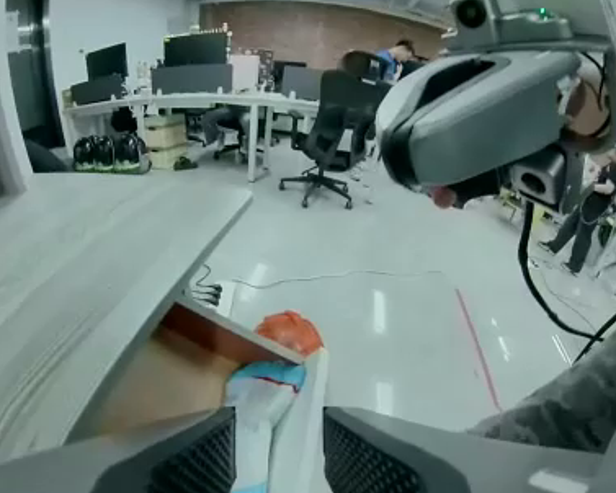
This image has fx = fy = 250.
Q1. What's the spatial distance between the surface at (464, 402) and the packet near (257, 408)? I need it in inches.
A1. 40.7

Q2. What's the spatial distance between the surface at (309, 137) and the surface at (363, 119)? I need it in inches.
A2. 15.7

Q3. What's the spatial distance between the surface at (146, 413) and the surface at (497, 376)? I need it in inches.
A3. 53.7

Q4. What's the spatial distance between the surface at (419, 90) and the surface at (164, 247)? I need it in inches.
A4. 6.9

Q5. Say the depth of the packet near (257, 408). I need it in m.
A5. 0.183

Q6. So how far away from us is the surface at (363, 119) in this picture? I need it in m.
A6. 1.694

